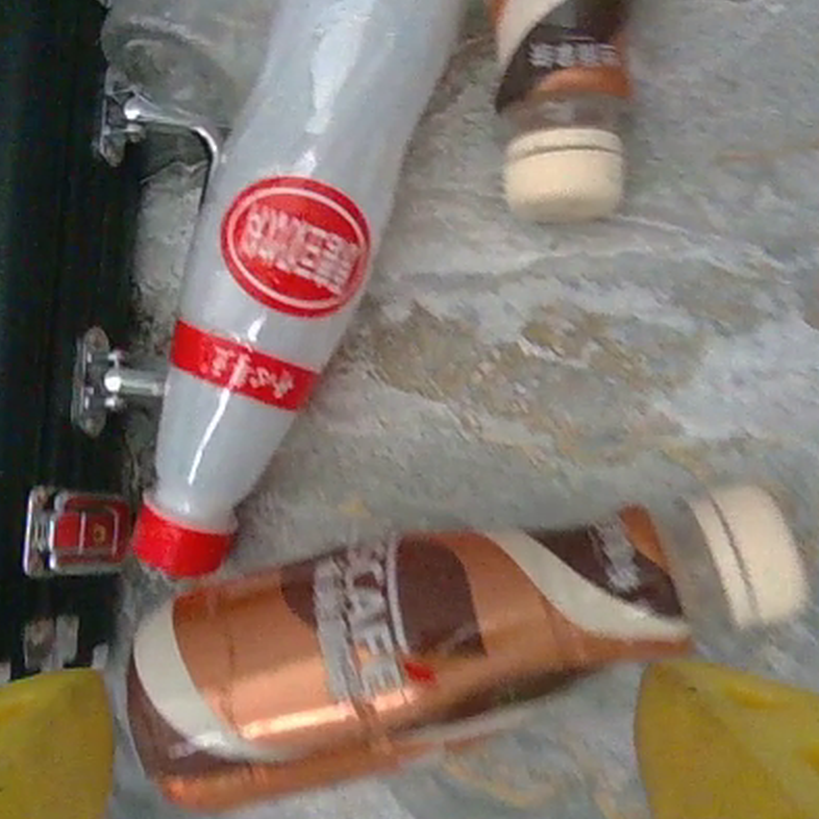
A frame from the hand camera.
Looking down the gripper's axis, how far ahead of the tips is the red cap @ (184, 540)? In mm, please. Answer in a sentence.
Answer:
Counting only the direction the gripper points, the red cap @ (184, 540) is ahead of the jaw tips by 137 millimetres.
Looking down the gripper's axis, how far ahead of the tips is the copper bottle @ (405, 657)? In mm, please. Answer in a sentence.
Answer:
Counting only the direction the gripper points, the copper bottle @ (405, 657) is ahead of the jaw tips by 73 millimetres.
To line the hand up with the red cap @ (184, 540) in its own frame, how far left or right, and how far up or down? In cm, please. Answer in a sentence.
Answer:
The in-plane displacement from the gripper axis to the red cap @ (184, 540) amounts to 5.6 centimetres to the left and 7.4 centimetres down.
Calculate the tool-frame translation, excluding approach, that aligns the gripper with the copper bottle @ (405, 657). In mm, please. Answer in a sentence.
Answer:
To line the gripper up with the copper bottle @ (405, 657) in its own frame, it should move 8 millimetres to the right and 61 millimetres down.
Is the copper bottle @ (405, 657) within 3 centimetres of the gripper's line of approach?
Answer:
no
